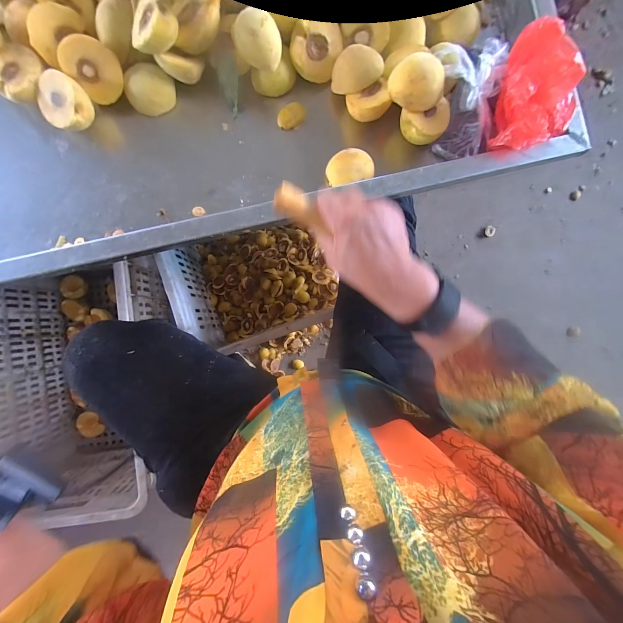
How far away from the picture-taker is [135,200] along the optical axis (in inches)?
14.66

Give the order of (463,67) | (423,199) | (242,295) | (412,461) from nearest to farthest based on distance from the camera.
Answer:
(412,461) → (463,67) → (242,295) → (423,199)

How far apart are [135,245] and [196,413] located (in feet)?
0.75

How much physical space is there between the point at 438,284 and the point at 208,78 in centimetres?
41.8

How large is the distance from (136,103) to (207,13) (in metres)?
0.14

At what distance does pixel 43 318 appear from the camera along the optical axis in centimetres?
68.1

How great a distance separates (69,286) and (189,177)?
1.883 feet

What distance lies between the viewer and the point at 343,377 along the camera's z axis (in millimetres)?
357

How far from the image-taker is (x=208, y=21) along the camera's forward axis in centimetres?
32.7

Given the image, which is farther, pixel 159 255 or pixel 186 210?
pixel 159 255

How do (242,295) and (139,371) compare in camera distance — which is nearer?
(139,371)

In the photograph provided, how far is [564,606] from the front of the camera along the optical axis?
121 mm

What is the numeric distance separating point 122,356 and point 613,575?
0.45 m

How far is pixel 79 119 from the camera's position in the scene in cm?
34.6

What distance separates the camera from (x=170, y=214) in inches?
14.66

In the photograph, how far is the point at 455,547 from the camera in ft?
0.51

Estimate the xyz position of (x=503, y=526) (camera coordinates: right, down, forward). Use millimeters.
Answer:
(111, 124, 155)

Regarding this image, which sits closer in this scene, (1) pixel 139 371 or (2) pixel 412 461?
(2) pixel 412 461

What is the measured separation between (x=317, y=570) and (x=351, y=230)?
229mm

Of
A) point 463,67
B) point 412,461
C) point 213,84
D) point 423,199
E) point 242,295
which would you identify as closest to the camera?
point 412,461

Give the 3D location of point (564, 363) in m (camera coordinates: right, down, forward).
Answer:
(0.722, 0.147, 0.768)

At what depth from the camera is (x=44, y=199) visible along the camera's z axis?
0.37 m

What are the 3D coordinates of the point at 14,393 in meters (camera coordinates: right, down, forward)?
(-0.663, 0.183, 0.600)
